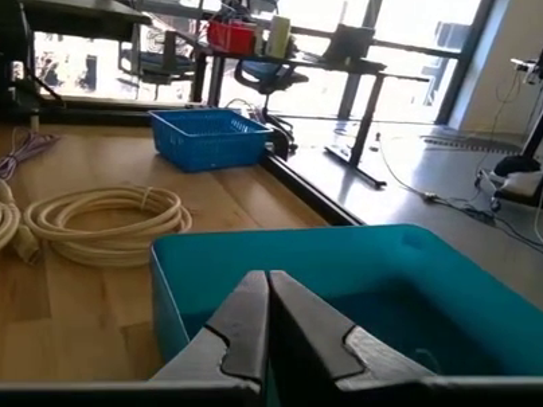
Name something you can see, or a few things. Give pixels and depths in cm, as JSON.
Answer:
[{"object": "bin", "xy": [398, 305], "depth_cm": 39.4}]

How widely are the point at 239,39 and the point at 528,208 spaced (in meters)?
2.442

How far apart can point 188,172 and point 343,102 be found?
3675 mm

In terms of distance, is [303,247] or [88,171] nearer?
[303,247]

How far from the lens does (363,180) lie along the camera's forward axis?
3.277 metres

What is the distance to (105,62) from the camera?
10.282ft

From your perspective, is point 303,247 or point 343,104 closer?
point 303,247

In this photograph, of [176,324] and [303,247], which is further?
[303,247]

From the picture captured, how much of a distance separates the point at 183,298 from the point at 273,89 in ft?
10.088

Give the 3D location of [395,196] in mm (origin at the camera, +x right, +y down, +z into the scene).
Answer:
(853, -45, 3115)

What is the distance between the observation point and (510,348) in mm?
331

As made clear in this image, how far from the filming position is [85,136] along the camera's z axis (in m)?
0.633

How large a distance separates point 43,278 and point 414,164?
3.749m

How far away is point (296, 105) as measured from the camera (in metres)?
3.900

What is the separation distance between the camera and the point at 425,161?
393.6 cm

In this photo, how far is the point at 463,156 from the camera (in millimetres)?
4344

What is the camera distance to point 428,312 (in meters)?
0.389

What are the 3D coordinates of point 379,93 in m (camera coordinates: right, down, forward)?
(0.771, -0.794, 3.244)
